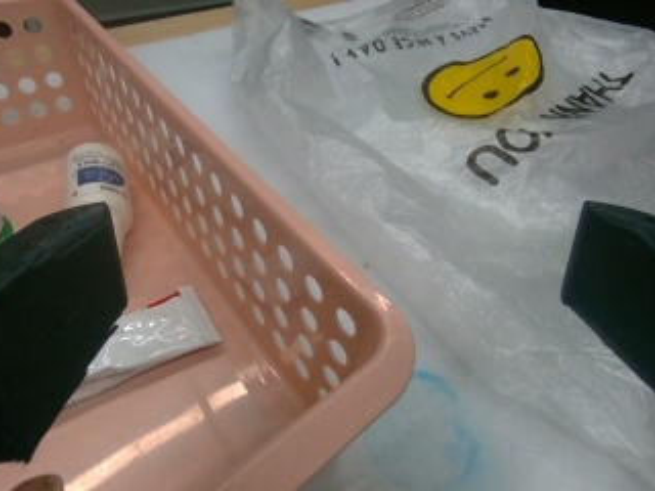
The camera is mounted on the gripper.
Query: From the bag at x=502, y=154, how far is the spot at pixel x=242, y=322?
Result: The straight-line distance between the bag at x=502, y=154 and the spot at pixel x=242, y=322 is 21.5cm.
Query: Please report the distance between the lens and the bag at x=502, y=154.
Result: Relative to the camera, the bag at x=502, y=154 sits at a depth of 30.7cm.
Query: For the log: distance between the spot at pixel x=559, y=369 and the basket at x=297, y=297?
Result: The segment joining the spot at pixel x=559, y=369 and the basket at x=297, y=297 has a length of 13.3cm.
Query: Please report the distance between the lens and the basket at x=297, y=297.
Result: Relative to the camera, the basket at x=297, y=297 sits at a depth of 14.7cm.
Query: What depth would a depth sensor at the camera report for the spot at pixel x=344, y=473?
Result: The distance from the camera to the spot at pixel x=344, y=473 is 16.5cm.
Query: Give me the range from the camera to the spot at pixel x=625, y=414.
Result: From the viewpoint of this photo, the spot at pixel x=625, y=414 is 18.9cm away.
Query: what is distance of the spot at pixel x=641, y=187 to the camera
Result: The spot at pixel x=641, y=187 sits 30.1cm from the camera.
